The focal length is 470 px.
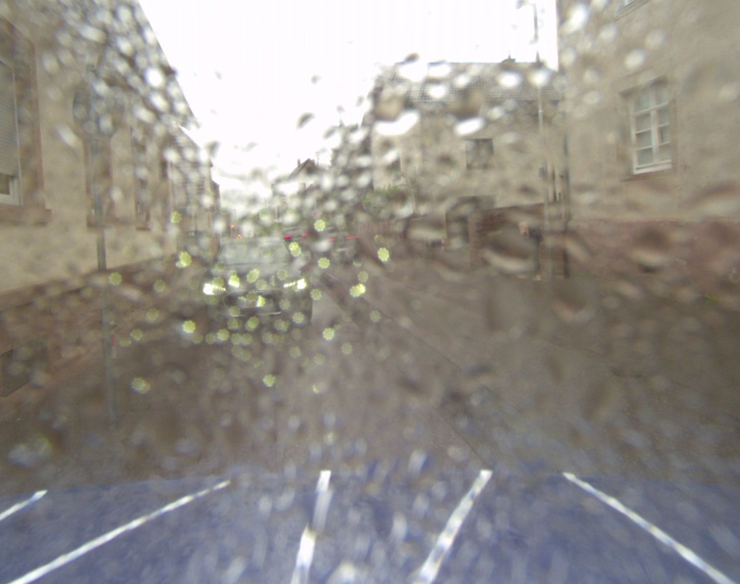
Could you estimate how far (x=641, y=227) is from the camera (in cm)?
855

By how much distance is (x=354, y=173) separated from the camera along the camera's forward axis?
1115 inches

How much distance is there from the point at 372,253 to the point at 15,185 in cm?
1915

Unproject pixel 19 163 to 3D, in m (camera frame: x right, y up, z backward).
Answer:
(-3.79, 1.37, -4.65)

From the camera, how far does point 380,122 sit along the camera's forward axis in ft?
84.0

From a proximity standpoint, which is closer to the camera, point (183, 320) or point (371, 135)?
point (183, 320)

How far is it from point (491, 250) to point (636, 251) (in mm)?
5152

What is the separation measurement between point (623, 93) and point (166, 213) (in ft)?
36.6

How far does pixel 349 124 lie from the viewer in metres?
28.6

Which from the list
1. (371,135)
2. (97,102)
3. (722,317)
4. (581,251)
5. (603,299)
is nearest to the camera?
(97,102)

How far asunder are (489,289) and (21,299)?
29.3 feet

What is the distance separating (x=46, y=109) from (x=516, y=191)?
19615mm

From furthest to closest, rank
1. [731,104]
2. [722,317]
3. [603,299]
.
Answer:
[603,299]
[722,317]
[731,104]

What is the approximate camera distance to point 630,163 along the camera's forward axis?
873 cm

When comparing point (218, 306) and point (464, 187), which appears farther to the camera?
point (464, 187)

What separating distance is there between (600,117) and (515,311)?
13.7ft

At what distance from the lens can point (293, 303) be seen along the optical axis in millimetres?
7168

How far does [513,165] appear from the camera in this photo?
2145cm

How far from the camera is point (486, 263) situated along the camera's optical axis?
14.0m

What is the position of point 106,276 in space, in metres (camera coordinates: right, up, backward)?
(-4.20, 0.24, -7.18)

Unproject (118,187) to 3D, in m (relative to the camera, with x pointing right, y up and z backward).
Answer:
(-4.60, 1.88, -8.08)

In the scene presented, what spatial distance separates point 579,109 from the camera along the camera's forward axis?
382 inches

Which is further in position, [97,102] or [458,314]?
[458,314]
